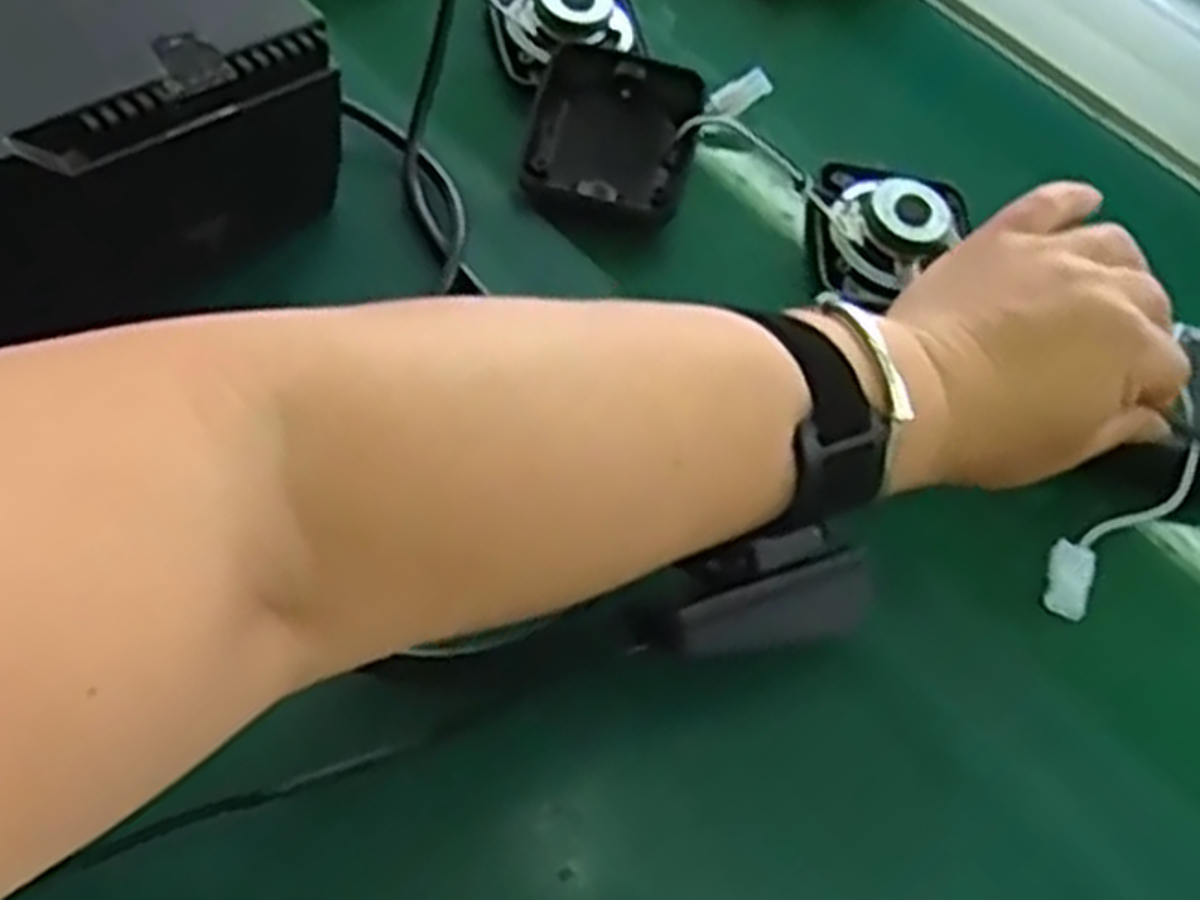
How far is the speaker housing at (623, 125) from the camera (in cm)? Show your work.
Edges: (633, 53), (595, 220)
Real size: about 6.9 cm
Size in pixels = sqrt((633 - 595)^2 + (220 - 53)^2) = 171 px
Focal length: about 1270 px
Distance from the camera = focal length * real size / size in pixels = 1270 * 6.9 / 171 = 51.2 cm
